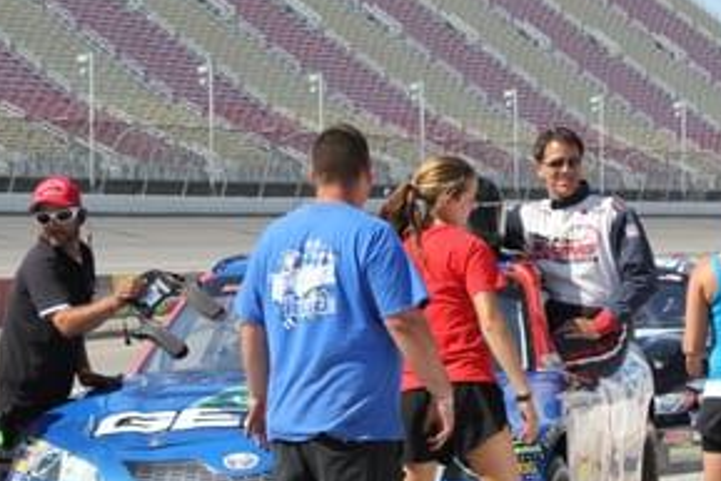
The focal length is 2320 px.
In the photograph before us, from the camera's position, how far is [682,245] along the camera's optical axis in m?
70.8

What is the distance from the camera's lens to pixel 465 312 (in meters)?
7.49

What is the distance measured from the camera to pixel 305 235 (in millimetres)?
6858

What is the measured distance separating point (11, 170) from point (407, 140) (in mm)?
21554

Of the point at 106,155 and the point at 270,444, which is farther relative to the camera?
the point at 106,155

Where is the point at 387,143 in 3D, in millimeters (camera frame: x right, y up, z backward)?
(918, 3249, -77614)

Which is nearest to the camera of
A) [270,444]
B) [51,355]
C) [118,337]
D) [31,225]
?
[270,444]

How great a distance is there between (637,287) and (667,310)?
5.22 metres

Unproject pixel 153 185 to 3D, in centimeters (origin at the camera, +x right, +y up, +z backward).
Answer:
(-583, 154, -6556)

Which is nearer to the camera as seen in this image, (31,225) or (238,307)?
(238,307)

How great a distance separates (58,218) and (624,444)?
102 inches

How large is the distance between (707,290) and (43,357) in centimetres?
238

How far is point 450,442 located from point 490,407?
0.56 feet

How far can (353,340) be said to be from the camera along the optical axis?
6.79 metres

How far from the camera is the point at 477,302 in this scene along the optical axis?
24.5 feet

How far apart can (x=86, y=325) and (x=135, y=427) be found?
1.71 feet

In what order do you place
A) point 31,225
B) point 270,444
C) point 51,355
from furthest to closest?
point 31,225 → point 51,355 → point 270,444

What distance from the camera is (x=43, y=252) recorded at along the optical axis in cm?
829

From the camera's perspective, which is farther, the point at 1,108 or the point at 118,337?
the point at 1,108

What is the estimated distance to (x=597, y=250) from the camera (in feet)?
28.6

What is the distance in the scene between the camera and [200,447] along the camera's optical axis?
24.8ft

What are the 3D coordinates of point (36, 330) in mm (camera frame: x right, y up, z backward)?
(-1147, -318, -8245)

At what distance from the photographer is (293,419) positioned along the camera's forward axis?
682cm
